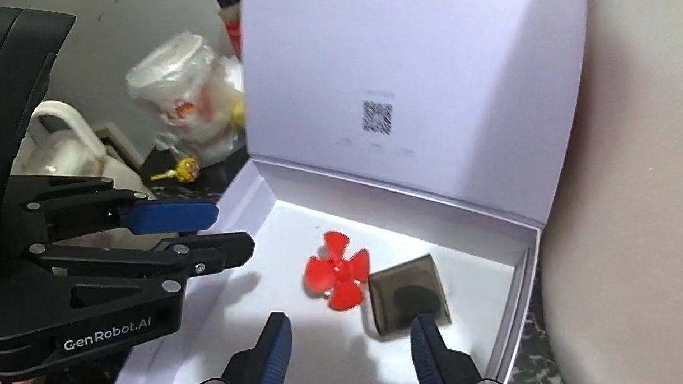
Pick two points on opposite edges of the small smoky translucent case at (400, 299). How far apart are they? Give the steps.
Physical size: about 4.5 cm
Edges: (371, 308), (442, 287)
Size in the image = sqrt((442 - 371)^2 + (308 - 287)^2) = 74 px
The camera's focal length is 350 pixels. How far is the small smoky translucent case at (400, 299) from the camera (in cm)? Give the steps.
Distance from the camera = focal length * physical size / size in the image = 350 * 4.5 / 74 = 21.3 cm
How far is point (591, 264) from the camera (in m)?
0.144
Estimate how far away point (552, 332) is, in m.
0.195
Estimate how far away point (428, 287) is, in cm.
20.2
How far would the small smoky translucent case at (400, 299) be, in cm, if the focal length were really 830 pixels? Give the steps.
Distance from the camera = focal length * physical size / size in the image = 830 * 4.5 / 74 = 50.5 cm
